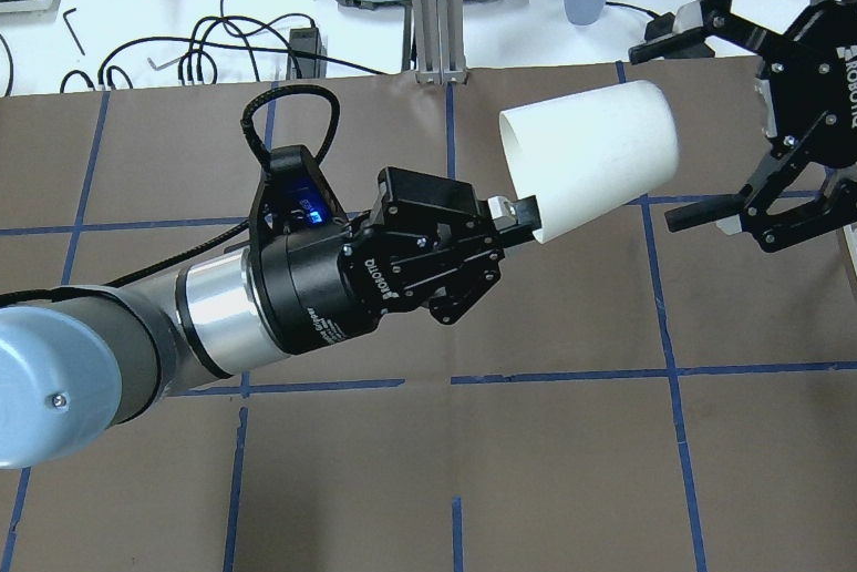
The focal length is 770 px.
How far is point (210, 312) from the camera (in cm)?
46.7
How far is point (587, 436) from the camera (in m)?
0.845
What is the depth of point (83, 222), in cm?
100.4
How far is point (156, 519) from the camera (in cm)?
83.4
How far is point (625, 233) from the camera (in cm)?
95.0
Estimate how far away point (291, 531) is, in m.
0.824
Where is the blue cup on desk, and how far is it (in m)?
(581, 9), 1.178 m
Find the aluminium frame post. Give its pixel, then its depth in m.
(440, 19), 0.972 m
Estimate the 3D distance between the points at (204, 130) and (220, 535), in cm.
56.7
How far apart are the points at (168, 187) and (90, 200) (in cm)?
10.5
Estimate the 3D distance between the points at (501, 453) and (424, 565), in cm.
14.6
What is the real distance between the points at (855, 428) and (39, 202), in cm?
104.3
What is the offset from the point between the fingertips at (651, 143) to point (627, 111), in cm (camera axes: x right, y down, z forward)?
-1.8, -1.0, -2.0
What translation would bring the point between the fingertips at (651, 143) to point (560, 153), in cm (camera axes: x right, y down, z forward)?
-5.4, 1.3, -2.3
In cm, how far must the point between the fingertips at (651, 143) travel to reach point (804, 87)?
7.8
